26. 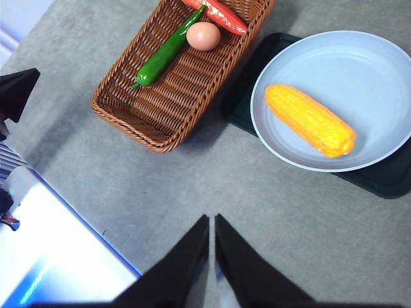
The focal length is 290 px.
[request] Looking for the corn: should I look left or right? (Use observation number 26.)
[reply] Right
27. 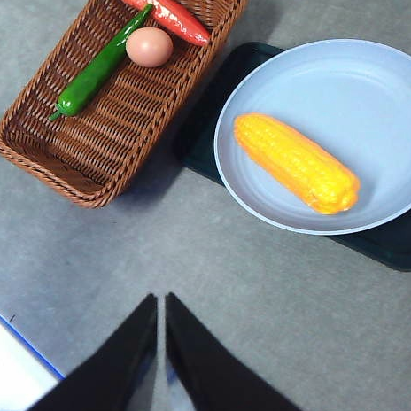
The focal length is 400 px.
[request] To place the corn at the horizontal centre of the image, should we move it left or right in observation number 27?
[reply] Left
